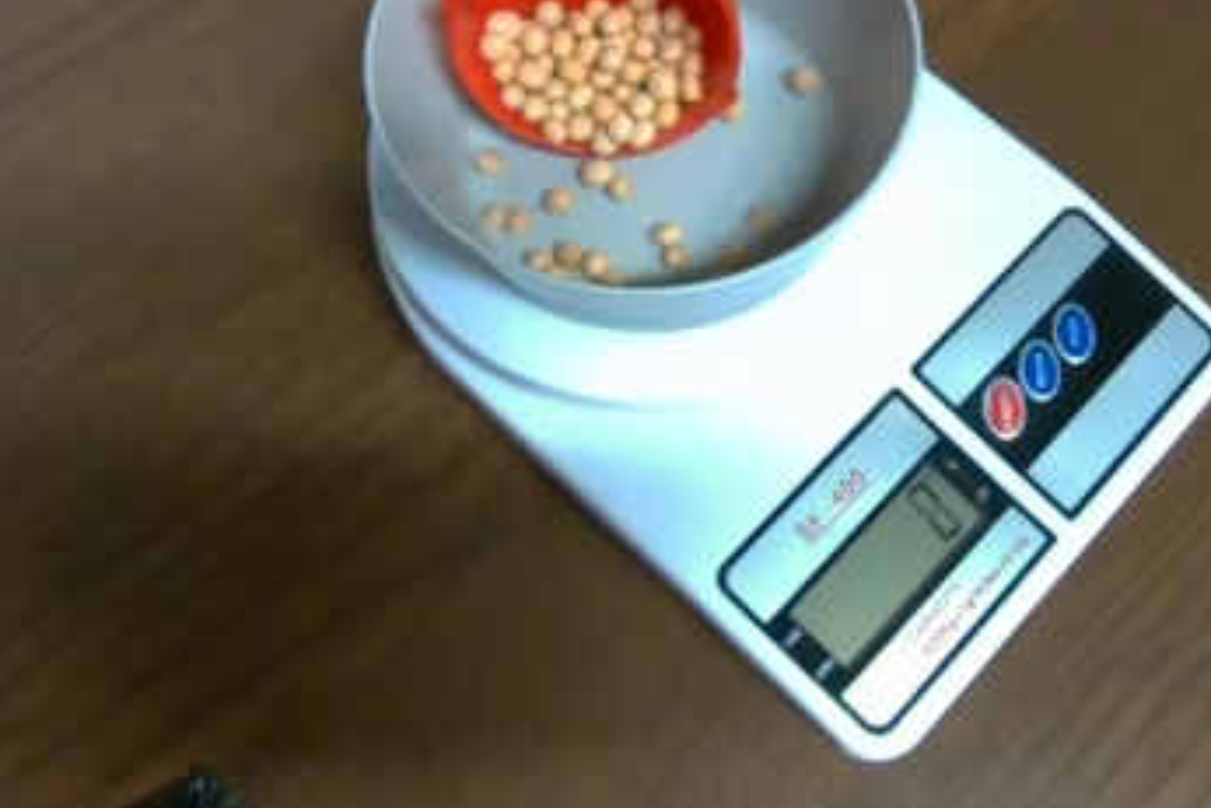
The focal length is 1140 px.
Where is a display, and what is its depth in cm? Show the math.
Pixel: (925, 526)
Opposite edges: (818, 637), (958, 490)
Apparent size = √((958 - 818)² + (637 - 490)²) = 203 px
Real size ≈ 5.1 cm
Depth = focal length × real size / apparent size = 1140 × 5.1 / 203 = 28.6 cm
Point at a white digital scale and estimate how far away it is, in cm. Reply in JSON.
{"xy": [862, 456], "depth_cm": 28.2}
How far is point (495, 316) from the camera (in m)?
0.267
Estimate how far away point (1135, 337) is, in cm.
30.0
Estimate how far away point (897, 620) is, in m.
0.274
